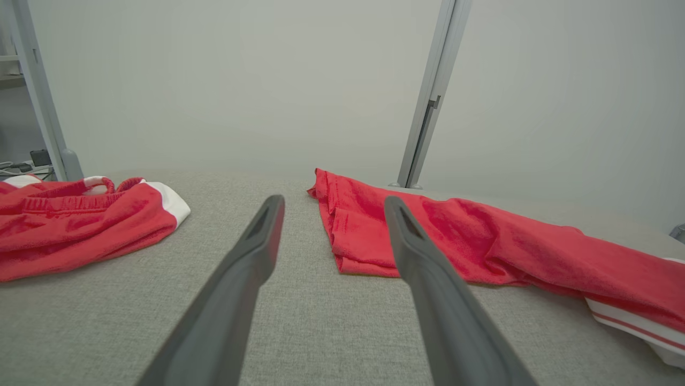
<question>I'd like the distance from the camera to the garment at pixel column 481, row 247.</question>
<answer>About 11.3 inches</answer>
<question>So how far is the spot at column 418, row 254 from the garment at pixel column 481, row 247?</question>
<answer>About 10.1 inches</answer>
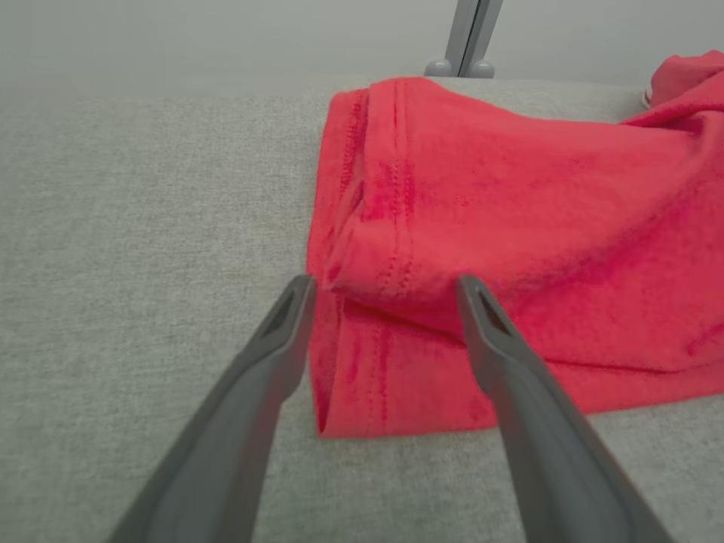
<question>I'd like the distance from the camera to the red cloth at pixel column 556, row 225.</question>
<answer>About 5.1 inches</answer>
<question>So how far is the red cloth at pixel column 556, row 225 from the spot at column 194, row 303?</question>
<answer>About 5.4 inches</answer>
